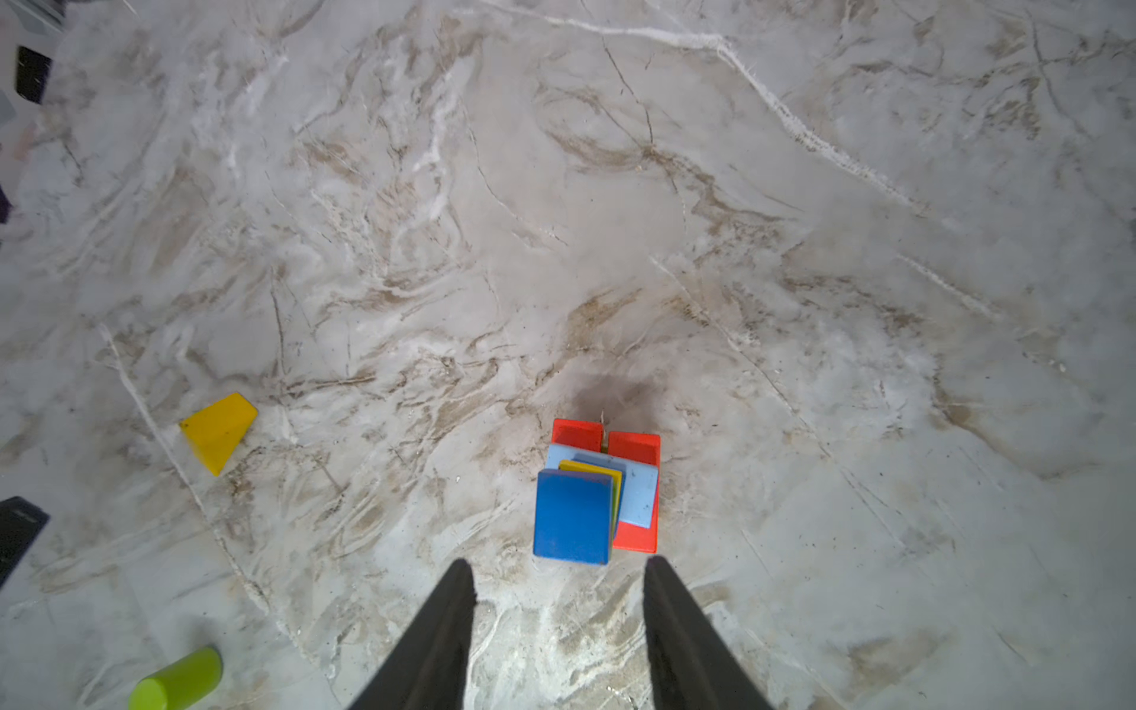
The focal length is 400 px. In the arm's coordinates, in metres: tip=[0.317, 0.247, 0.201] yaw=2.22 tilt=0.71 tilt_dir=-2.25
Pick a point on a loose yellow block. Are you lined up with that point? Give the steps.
Loose yellow block: pixel (218, 431)
Spot straight below the gripper: (588, 528)
Offset right in the picture: about -0.296 m
Offset up in the picture: about 0.041 m
Picture right, in the arm's axes = (cos(yaw), sin(yaw)) = (cos(2.22), sin(2.22)) = (-0.605, 0.797)
Picture up, in the arm's axes = (-sin(yaw), cos(yaw)) = (-0.797, -0.605)
Move = offset right * picture right + offset up * picture up = -0.296 * (-0.605, 0.797) + 0.041 * (-0.797, -0.605) = (0.146, -0.261) m
Goal = tip + move = (0.317, 0.247) + (0.146, -0.261) = (0.463, -0.014) m
Distance to move = sqrt(0.146^2 + (-0.261)^2) = 0.299 m
Lined up (within 0.02 m)? 0.299 >= 0.02, so no
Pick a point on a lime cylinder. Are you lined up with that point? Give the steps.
Lime cylinder: pixel (178, 679)
Spot straight below the gripper: (588, 528)
Offset right in the picture: about -0.293 m
Offset up in the picture: about -0.114 m
Picture right, in the arm's axes = (cos(yaw), sin(yaw)) = (cos(2.22), sin(2.22)) = (-0.605, 0.797)
Picture up, in the arm's axes = (-sin(yaw), cos(yaw)) = (-0.797, -0.605)
Move = offset right * picture right + offset up * picture up = -0.293 * (-0.605, 0.797) + (-0.114) * (-0.797, -0.605) = (0.268, -0.165) m
Goal = tip + move = (0.317, 0.247) + (0.268, -0.165) = (0.585, 0.082) m
Distance to move = sqrt(0.268^2 + (-0.165)^2) = 0.315 m
Lined up (within 0.02 m)? 0.315 >= 0.02, so no
